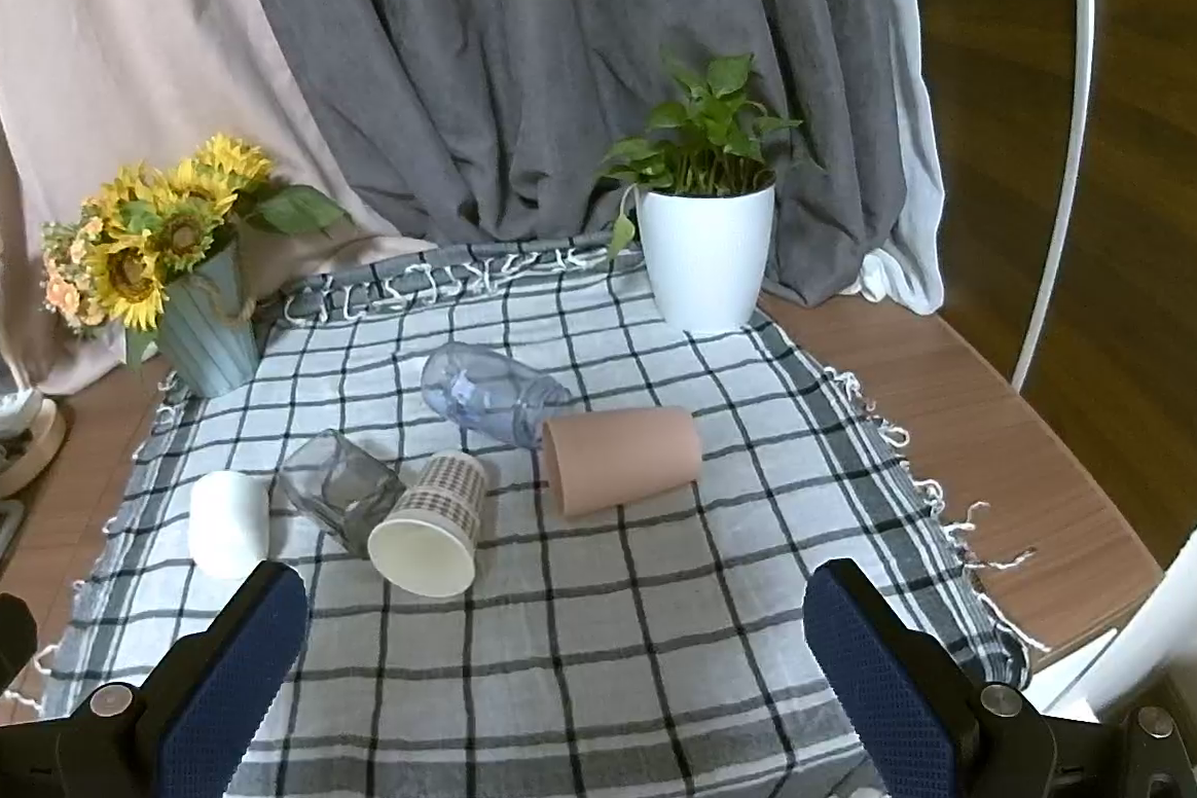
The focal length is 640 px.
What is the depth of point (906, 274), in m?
0.639
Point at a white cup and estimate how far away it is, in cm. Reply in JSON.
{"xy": [422, 545], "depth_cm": 39.2}
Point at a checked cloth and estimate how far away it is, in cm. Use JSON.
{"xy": [622, 685], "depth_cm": 34.6}
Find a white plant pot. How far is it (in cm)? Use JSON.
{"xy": [708, 248], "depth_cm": 56.3}
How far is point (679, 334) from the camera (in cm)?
63.6
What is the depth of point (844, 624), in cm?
9.2
